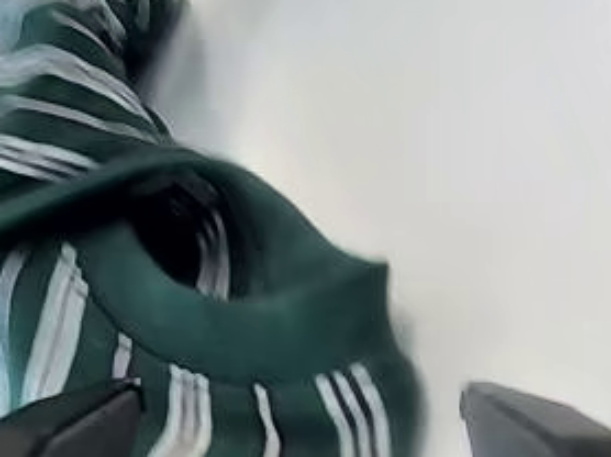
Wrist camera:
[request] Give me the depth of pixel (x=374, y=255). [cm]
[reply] about 17.5 cm
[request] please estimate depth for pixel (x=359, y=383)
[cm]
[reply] about 14.1 cm
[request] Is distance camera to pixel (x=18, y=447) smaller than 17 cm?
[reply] yep
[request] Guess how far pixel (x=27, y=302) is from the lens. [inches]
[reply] about 6.3 in
